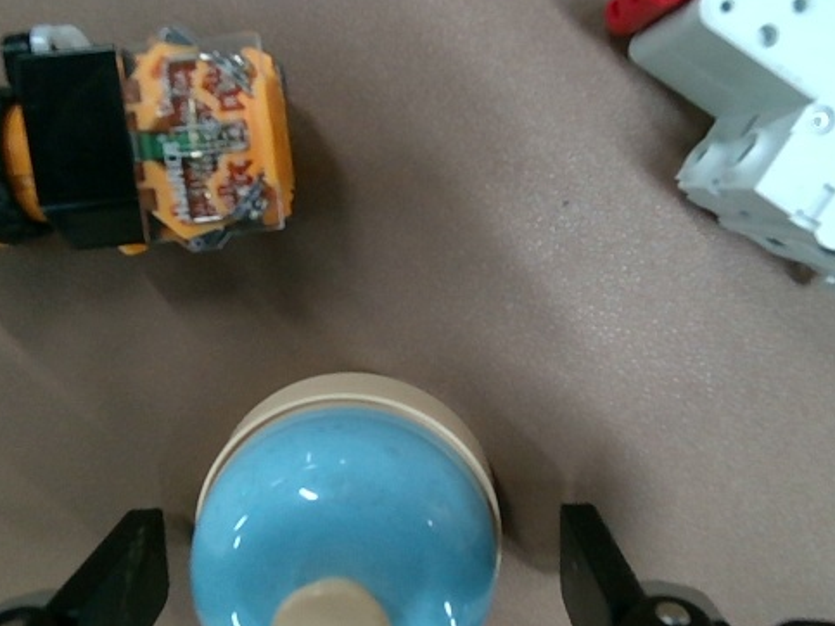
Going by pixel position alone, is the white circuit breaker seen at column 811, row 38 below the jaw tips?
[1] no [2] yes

1

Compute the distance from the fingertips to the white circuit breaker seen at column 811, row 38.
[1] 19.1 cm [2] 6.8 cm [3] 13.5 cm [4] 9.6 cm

3

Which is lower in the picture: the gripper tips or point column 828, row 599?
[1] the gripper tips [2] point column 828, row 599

2

